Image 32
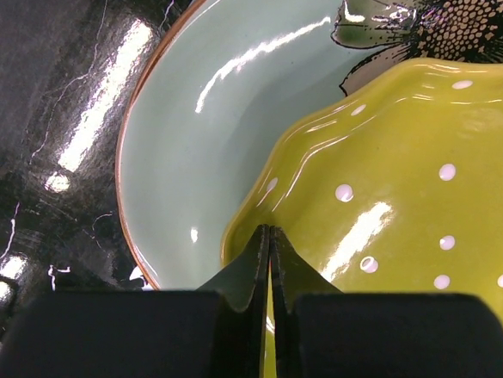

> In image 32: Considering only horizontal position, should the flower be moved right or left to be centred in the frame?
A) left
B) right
A) left
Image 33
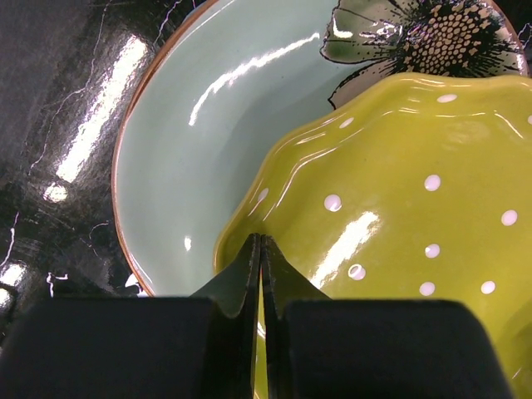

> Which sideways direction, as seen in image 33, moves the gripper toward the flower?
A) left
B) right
B) right
